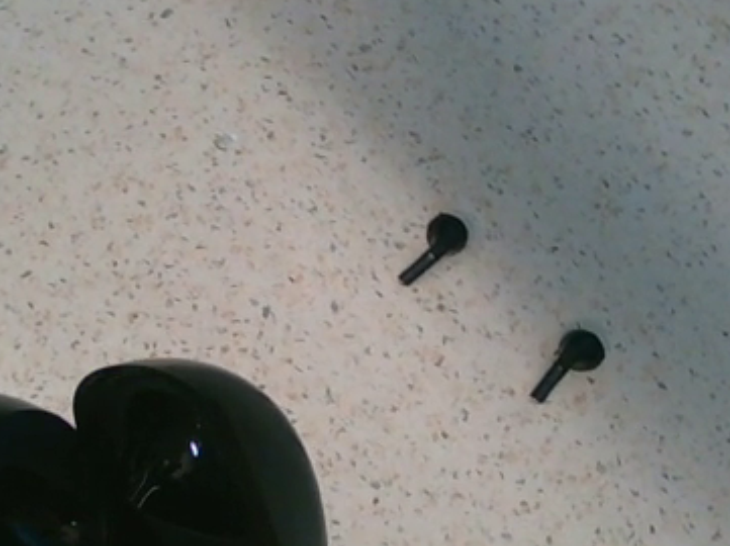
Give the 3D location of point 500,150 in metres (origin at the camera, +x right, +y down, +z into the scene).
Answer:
(0.053, -0.049, 0.326)

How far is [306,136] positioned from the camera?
0.323m

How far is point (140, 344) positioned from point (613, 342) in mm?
181

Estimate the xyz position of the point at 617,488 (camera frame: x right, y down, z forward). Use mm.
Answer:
(92, 79, 296)

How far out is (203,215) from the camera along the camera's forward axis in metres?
0.313

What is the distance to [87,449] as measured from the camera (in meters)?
0.080

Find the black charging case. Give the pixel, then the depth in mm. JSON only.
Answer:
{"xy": [75, 504], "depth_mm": 77}

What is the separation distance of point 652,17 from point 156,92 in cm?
20.7

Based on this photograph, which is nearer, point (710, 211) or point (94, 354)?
point (94, 354)

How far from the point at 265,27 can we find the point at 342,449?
17.7cm

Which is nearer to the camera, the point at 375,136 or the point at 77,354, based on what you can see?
the point at 77,354

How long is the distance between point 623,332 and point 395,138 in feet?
0.382

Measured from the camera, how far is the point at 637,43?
0.340 m

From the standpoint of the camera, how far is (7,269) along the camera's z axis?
303 millimetres

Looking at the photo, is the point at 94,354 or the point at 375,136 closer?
the point at 94,354

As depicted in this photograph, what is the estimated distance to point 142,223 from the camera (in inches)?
12.23

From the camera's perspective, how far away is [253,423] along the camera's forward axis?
0.271 ft

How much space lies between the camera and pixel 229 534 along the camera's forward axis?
0.080 m
